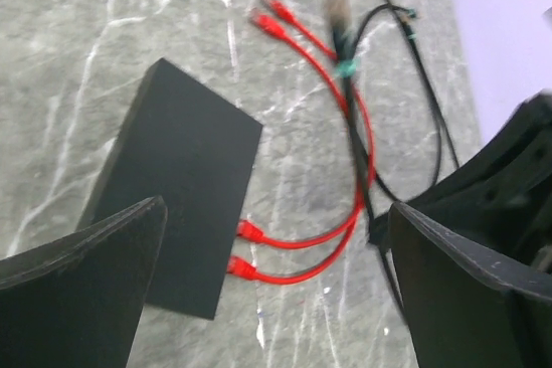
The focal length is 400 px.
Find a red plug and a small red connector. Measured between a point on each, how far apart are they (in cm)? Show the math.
Red plug: pixel (238, 267), depth ≈ 29.5 cm
Small red connector: pixel (261, 19), depth ≈ 38.2 cm
Difference across the image ≈ 21.8 cm
Depth difference = 38.2 − 29.5 = 8.7 cm
Straight-line distance = √(difference across the image² + depth difference²) = √(21.8² + 8.7²) = 23.5 cm
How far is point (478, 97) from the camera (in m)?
0.81
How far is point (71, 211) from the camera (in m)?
0.24
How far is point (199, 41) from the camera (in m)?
0.34
